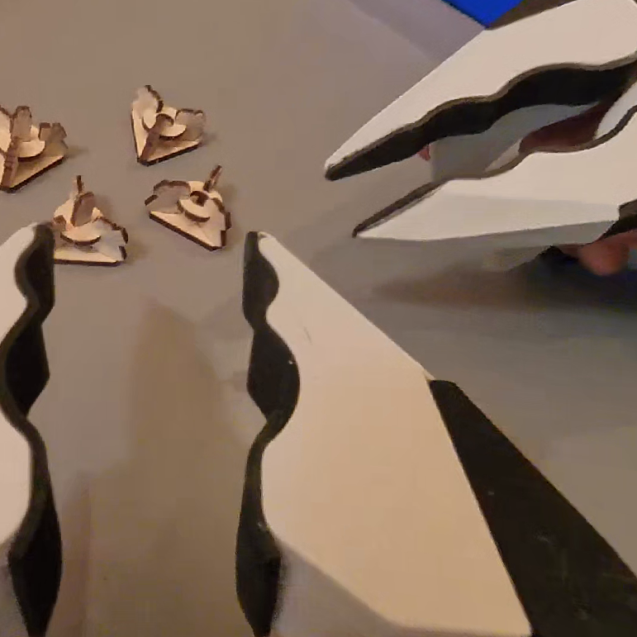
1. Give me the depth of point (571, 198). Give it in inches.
7.6 in.
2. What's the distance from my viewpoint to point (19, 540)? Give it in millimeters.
66 mm.
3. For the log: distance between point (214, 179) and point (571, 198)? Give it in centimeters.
11.1 cm.
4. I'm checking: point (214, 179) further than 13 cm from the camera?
Yes.
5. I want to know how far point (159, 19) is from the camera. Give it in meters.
0.303 m.
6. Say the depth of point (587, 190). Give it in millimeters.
195 mm.
